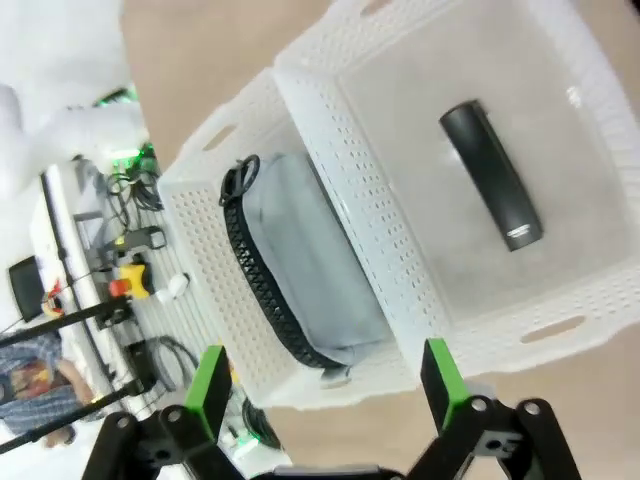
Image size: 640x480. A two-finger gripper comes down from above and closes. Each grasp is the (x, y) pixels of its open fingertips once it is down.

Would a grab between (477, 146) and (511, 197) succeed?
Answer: No

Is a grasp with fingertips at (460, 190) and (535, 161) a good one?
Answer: Yes

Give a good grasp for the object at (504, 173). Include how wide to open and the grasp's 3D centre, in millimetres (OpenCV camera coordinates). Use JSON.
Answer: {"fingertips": [[468, 191], [525, 160]], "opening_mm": 52, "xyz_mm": [134, -53, 251]}

